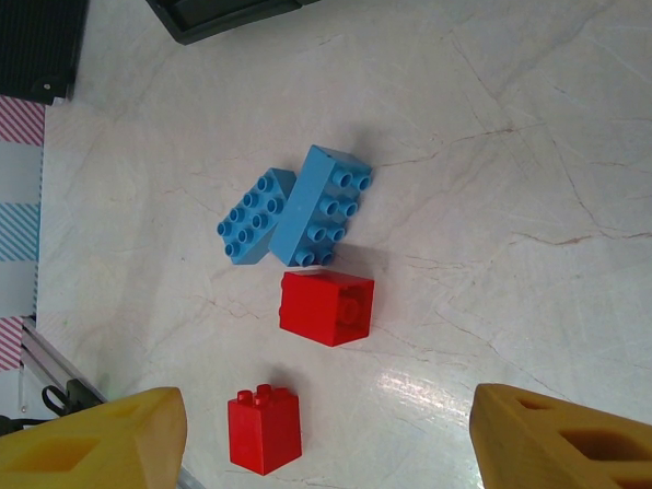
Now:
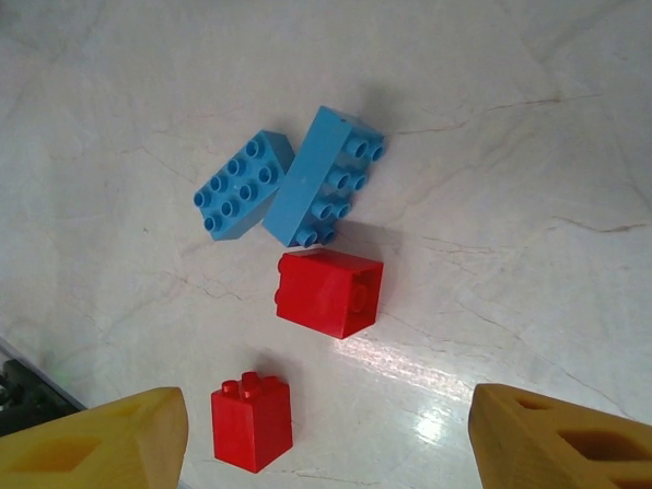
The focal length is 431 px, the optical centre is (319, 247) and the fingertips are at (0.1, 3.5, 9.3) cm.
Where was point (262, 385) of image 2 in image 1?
[271, 394]
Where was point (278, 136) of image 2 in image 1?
[286, 172]
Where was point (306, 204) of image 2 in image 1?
[302, 228]
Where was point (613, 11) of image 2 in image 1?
[550, 53]
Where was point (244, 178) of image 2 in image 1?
[257, 209]
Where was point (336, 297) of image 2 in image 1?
[327, 308]
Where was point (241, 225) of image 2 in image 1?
[256, 251]
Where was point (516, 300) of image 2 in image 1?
[487, 310]
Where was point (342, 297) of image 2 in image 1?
[331, 309]
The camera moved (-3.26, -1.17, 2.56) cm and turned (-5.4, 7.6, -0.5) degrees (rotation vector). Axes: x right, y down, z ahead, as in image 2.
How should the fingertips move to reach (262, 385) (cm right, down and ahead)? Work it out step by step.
Match in image 1: (271, 394)
Lens distortion: small
Without the rotation = (271, 394) rotated by (5.4, -7.6, 0.5) degrees = (213, 352)
Shift in x = 213 - 262 = -49 px
Pixels from centre = 213 - 319 = -106 px
Depth = (focal length × move right - pixels from centre × move ahead) / shift = (431 × (-3.26) - (-106) × 2.56) / (-49) = (-1405.06 - (-271.36)) / (-49) = -1133.7 / (-49) = 23.1 cm
Right of the camera = (x - centre x) × depth / focal length = (262 - 319) × 23.1 / 431 = -3.1 cm
Down from the camera = (y - centre y) × depth / focal length = (385 - 247) × 23.1 / 431 = 7.4 cm
Offset = (right, down, depth) - fingertips = (-3.1, 7.4, 23.1) - (0.1, 3.5, 9.3) = (-3.2, 3.9, 13.8) cm
Between the fingers? no
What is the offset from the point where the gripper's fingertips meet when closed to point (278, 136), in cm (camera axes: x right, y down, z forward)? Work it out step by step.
Match in image 1: (286, 172)
Lens distortion: small
Without the rotation = (286, 172) rotated by (5.4, -7.6, 0.5) degrees = (227, 127)
Shift in x = 227 - 278 = -51 px
Pixels from centre = 227 - 319 = -92 px
Depth = (focal length × move right - pixels from centre × move ahead) / shift = (431 × (-3.26) - (-92) × 2.56) / (-51) = (-1405.06 - (-235.52)) / (-51) = -1169.54 / (-51) = 22.9 cm
Right of the camera = (x - centre x) × depth / focal length = (278 - 319) × 22.9 / 431 = -2.2 cm
Down from the camera = (y - centre y) × depth / focal length = (136 - 247) × 22.9 / 431 = -5.9 cm
Offset = (right, down, depth) - fingertips = (-2.2, -5.9, 22.9) - (0.1, 3.5, 9.3) = (-2.3, -9.4, 13.6) cm
Between the fingers? no
